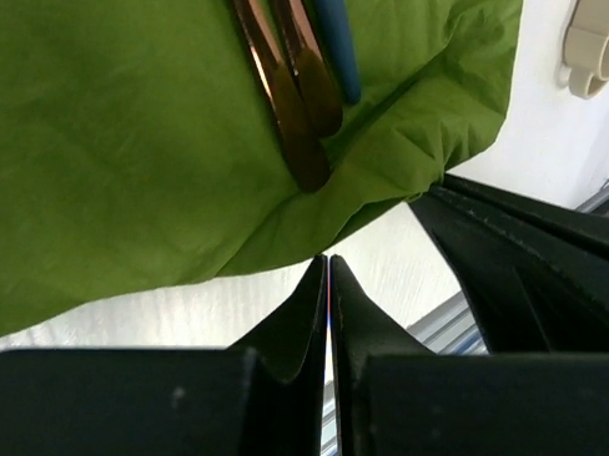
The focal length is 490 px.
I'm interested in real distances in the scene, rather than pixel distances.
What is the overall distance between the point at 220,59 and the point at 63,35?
34 millimetres

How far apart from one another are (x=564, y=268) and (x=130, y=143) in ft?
0.33

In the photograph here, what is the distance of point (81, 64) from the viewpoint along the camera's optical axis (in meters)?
0.09

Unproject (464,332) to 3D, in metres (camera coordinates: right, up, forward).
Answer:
(0.116, -0.075, 0.349)

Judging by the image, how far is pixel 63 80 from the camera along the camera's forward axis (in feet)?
0.31

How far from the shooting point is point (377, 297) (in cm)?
23.3

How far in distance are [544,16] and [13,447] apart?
0.24m

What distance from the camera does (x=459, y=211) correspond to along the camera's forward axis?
12.6 cm

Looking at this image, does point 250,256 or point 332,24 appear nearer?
point 332,24

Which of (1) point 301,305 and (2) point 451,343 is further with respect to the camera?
(2) point 451,343

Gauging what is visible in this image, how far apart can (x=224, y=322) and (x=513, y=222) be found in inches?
3.77

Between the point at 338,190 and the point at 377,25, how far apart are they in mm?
49

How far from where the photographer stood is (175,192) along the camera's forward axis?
12.3cm

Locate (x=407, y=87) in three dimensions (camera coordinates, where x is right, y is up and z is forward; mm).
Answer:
(34, 46, 158)

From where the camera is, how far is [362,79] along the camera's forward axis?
0.15m

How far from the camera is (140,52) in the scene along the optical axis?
10.0cm

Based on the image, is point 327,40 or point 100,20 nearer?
point 100,20

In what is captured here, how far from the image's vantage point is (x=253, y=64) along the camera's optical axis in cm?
11.8

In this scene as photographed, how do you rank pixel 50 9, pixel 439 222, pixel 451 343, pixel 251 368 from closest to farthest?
pixel 251 368, pixel 50 9, pixel 439 222, pixel 451 343

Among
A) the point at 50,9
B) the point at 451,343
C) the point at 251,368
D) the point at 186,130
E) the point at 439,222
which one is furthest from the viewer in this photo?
the point at 451,343

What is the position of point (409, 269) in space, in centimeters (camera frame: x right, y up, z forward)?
(5.2, -2.1, 24.1)

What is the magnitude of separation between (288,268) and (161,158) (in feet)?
0.23

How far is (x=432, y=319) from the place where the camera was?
0.30 m
